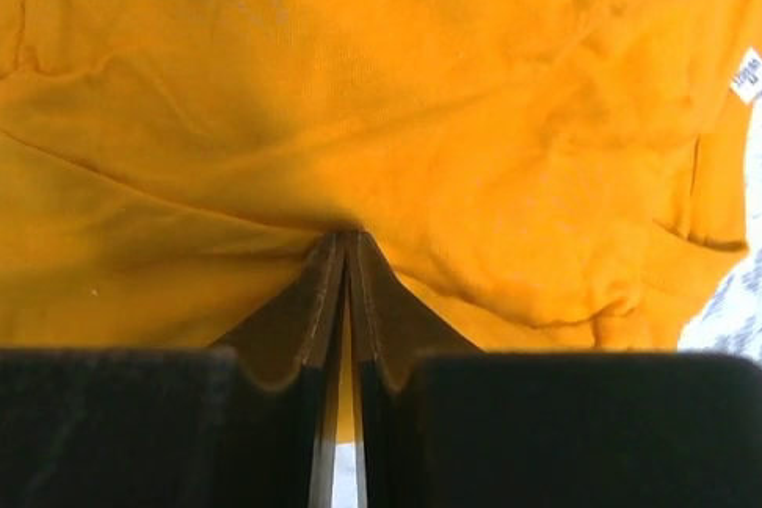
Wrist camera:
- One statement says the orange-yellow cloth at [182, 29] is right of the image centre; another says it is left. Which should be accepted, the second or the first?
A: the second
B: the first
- A
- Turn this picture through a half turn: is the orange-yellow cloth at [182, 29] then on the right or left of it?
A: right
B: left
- A
